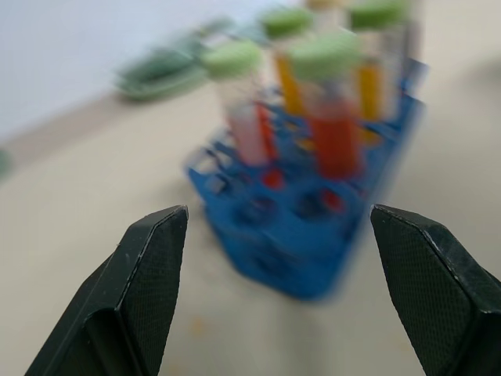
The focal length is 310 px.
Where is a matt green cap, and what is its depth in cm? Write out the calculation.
Pixel: (326, 56)
Opposite edges: (291, 65), (359, 48)
Size in the image = √((359 − 291)² + (65 − 48)²) = 70 px
Physical size ≈ 3.3 cm
Depth = focal length × physical size / size in the image = 310 × 3.3 / 70 = 14.6 cm
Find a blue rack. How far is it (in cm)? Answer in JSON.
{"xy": [287, 240], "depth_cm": 15.6}
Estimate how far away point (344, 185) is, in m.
0.178
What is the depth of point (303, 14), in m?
0.213
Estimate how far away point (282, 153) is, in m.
0.220
